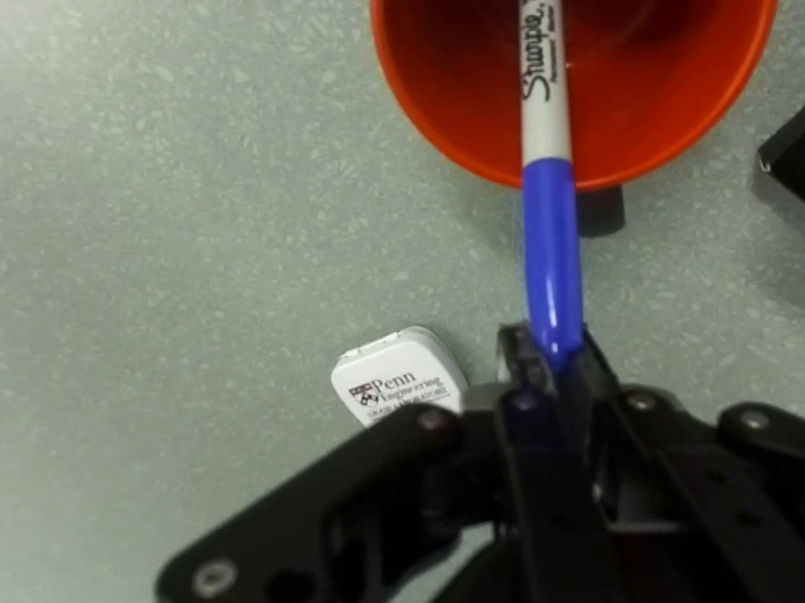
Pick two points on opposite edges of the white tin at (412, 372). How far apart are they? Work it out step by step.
True size ~ 6.5 cm
Opposite edges: (331, 385), (458, 365)
Size in the image = sqrt((458 - 331)**2 + (385 - 365)**2) = 129 px
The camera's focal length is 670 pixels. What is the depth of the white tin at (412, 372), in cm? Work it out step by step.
Depth = focal length * true size / size in the image = 670 * 6.5 / 129 = 33.8 cm
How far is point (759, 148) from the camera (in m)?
0.243
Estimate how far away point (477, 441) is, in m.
0.124
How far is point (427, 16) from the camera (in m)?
0.183
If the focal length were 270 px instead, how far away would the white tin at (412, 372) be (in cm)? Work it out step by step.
Depth = focal length * true size / size in the image = 270 * 6.5 / 129 = 13.6 cm
